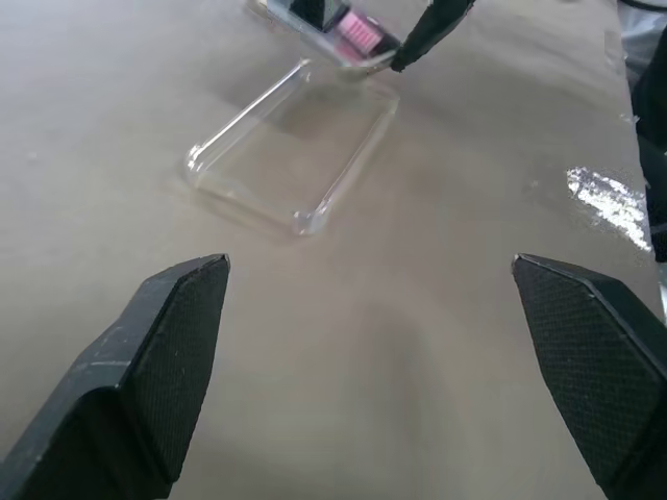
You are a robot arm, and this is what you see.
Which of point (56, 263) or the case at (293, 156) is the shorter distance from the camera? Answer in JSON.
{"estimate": "point (56, 263)"}

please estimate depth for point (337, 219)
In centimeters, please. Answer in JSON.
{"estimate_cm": 16.5}

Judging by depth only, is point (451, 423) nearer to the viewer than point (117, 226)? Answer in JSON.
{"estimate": true}

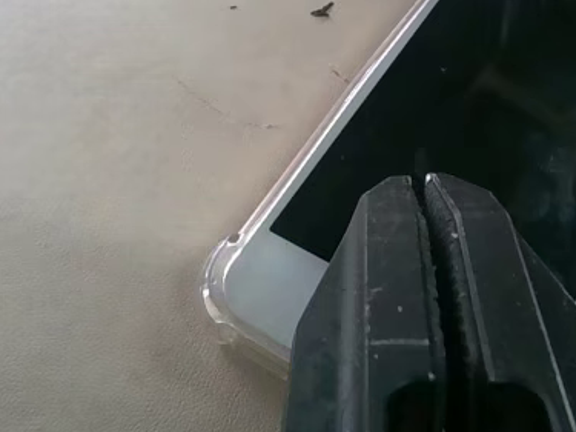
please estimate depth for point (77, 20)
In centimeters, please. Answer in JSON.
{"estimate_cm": 13.4}

